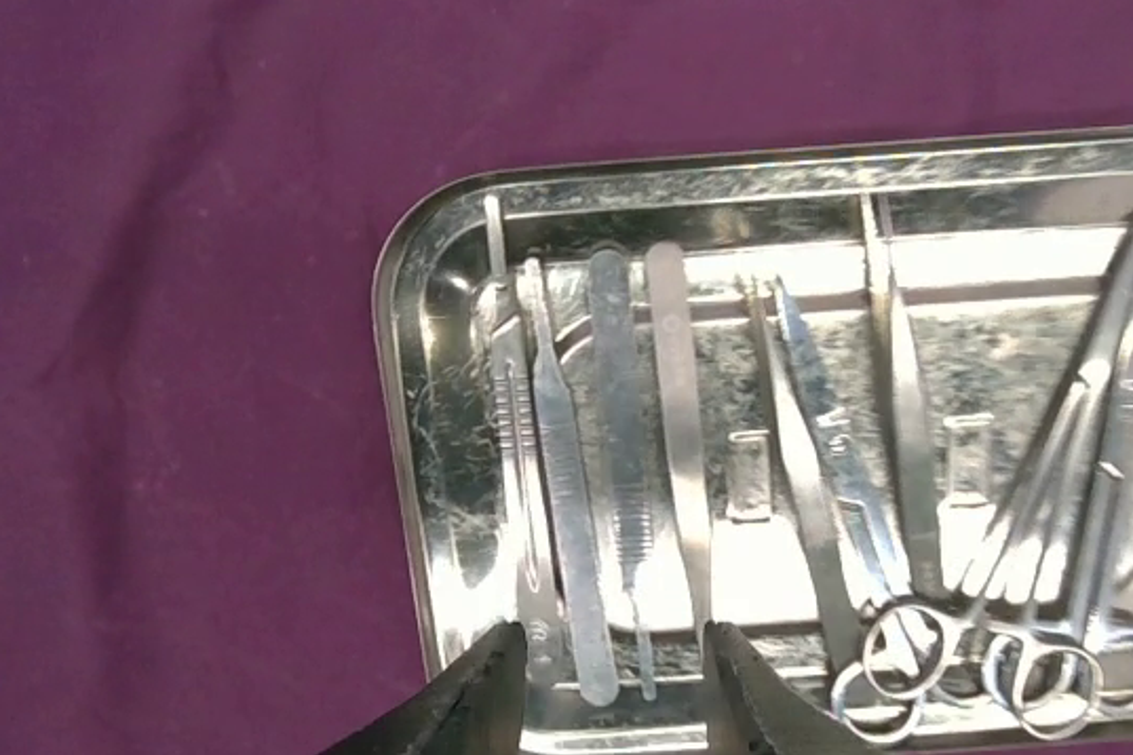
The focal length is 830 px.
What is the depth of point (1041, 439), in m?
0.223
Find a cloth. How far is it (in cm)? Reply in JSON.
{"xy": [199, 157], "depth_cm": 20.6}
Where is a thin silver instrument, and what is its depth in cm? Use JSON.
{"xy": [608, 268], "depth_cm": 21.2}
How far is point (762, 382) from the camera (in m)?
0.219
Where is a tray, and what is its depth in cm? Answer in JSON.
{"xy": [1007, 220], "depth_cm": 20.9}
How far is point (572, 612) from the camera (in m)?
0.233
